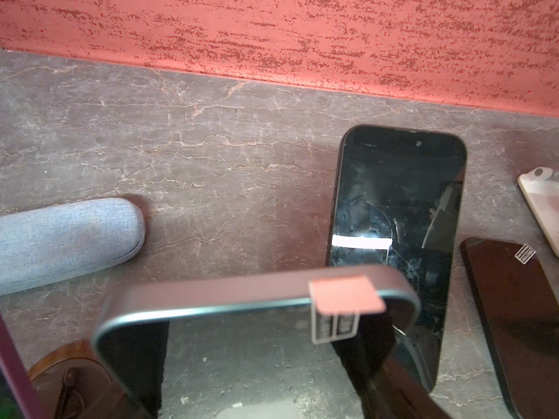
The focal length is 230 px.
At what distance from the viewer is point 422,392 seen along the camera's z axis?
0.215 ft

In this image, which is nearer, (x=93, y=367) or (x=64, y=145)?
(x=93, y=367)

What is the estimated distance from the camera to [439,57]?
0.38 metres

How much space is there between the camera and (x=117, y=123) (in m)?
0.30

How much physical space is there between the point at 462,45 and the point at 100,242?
1.689 ft

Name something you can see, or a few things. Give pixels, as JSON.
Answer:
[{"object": "teal-edged phone", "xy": [254, 300]}]

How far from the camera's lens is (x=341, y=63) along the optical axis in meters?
0.39

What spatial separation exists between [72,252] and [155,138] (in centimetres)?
16.5

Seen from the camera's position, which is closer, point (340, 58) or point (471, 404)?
point (471, 404)

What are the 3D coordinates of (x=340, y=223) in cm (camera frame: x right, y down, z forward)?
(3.5, 0.8, 14.3)

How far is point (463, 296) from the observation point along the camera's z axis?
0.803 ft

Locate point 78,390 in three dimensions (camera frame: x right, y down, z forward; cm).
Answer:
(-14.4, 12.1, 15.7)

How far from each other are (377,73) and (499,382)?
39.0 cm

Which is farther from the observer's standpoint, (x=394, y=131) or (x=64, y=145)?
(x=64, y=145)

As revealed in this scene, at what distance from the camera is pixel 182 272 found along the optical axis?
0.22m

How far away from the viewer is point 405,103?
39.4cm

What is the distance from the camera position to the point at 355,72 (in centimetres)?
39.8

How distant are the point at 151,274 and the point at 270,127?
230 millimetres
